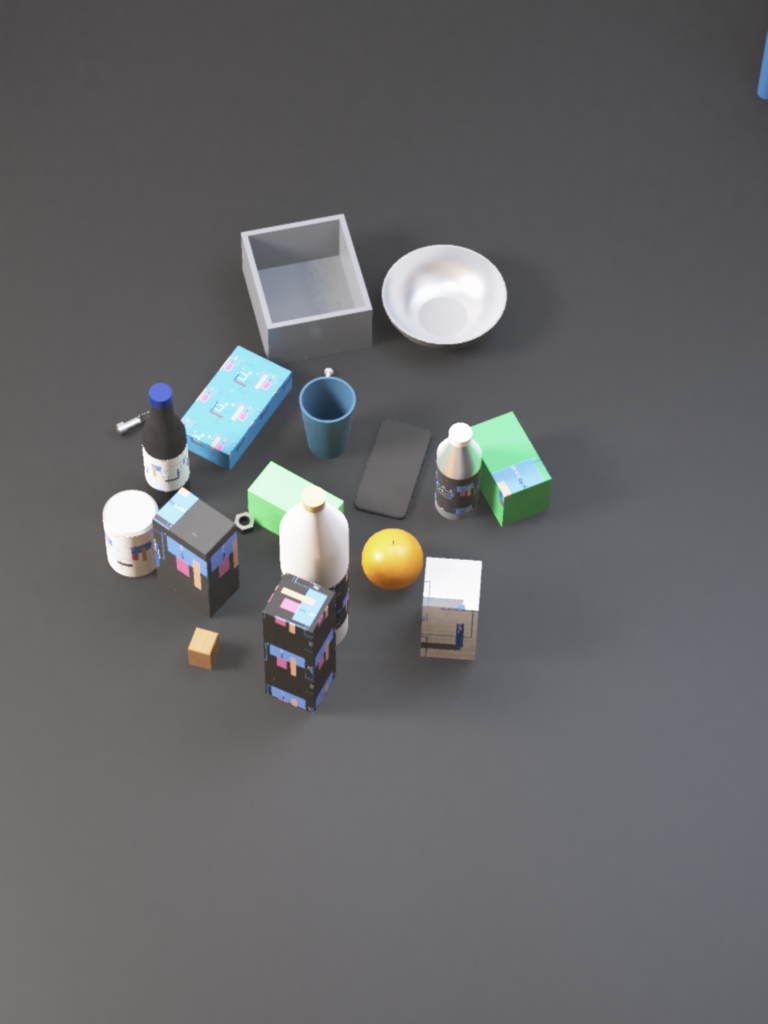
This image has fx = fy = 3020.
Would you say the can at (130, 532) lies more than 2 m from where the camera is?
yes
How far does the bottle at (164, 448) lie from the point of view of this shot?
4.0 m
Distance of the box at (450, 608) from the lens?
3.9 m
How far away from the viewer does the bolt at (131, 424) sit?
4.2 m
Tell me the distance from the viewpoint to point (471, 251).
4.3 m
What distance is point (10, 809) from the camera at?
3.9 m
